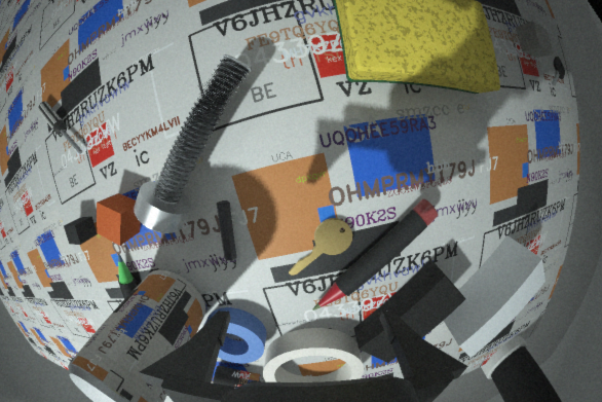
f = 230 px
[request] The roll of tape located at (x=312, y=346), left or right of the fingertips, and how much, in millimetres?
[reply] 12 right
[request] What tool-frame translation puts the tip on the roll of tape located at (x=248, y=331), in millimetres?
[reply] 42 left, 71 down and 51 forward
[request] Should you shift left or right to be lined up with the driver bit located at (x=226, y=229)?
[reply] left
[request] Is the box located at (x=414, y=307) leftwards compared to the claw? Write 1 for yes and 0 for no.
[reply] 0
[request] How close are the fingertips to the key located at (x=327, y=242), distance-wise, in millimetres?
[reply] 69
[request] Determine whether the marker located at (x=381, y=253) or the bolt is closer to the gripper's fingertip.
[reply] marker
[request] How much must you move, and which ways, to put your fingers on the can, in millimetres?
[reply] 99 left, 30 down and 9 back
